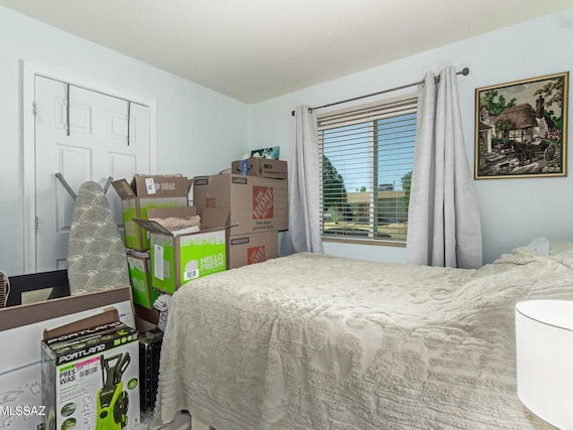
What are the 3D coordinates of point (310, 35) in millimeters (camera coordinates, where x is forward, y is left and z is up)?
(2175, -174, 1304)

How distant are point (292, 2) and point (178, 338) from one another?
206 centimetres

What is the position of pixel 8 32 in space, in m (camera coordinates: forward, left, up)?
(1.87, 1.77, 1.16)

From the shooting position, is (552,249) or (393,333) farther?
(552,249)

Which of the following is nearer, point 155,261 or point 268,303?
point 268,303

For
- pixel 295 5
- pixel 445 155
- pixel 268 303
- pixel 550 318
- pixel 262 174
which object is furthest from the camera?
pixel 262 174

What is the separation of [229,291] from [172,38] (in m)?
1.91

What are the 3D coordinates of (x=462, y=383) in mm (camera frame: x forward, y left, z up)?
(825, -482, -460)

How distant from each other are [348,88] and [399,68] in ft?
1.56

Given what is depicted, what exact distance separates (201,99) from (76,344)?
8.16 ft

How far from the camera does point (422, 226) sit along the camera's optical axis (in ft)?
7.57

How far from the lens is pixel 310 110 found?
3043 mm

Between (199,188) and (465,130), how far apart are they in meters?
2.16

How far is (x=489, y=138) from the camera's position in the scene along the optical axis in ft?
7.22

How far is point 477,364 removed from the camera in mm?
847

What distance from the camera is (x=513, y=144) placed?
6.94ft

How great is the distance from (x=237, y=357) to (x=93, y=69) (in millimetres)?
2359

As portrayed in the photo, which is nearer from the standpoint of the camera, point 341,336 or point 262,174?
point 341,336

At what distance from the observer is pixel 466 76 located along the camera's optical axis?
7.50ft

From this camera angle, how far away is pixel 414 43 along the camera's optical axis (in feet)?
7.59

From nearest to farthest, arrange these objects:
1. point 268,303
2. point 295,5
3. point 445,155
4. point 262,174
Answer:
point 268,303 → point 295,5 → point 445,155 → point 262,174

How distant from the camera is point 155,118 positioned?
2673 millimetres

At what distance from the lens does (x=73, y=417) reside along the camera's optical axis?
51.6 inches
